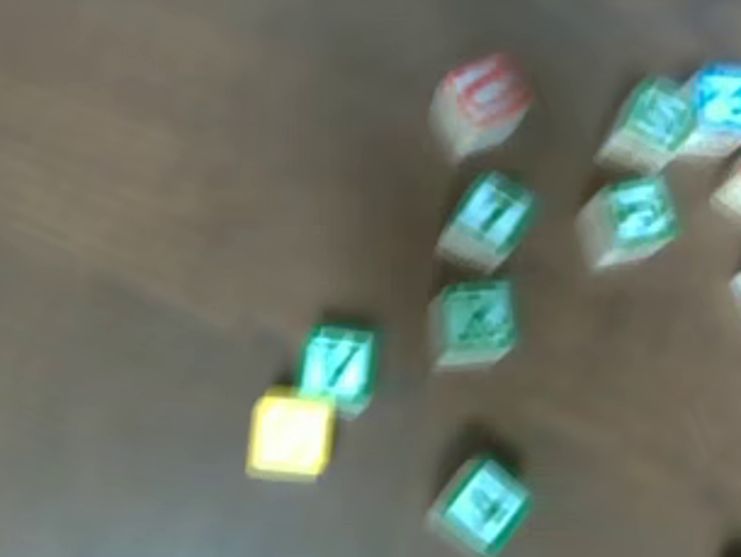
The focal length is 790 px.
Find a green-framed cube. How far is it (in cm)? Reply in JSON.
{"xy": [472, 319], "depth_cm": 34.5}
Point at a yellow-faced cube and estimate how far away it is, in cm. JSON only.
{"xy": [295, 422], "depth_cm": 33.1}
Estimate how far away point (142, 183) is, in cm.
37.6
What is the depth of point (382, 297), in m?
0.375
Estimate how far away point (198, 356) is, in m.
0.363
